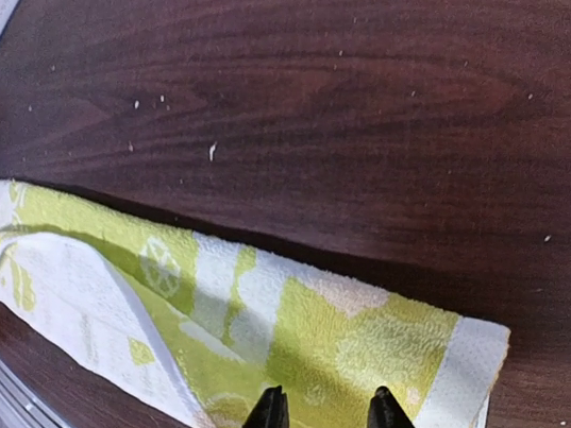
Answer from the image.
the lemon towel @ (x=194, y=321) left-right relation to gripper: left
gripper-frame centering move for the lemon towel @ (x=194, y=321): 6.6 centimetres to the left and 3.1 centimetres down
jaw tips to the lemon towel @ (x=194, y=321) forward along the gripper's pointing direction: 6.9 centimetres
